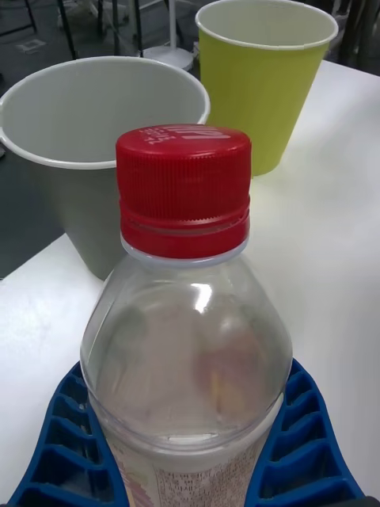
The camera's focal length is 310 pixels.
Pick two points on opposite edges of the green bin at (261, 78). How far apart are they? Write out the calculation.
Actual size ≈ 18.2 cm
Opposite edges: (199, 53), (304, 101)
Size in pixels = sqrt((304 - 199)^2 + (101 - 53)^2) = 115 px
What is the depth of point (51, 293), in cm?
43.6
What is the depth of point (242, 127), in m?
0.508
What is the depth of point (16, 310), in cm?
42.0
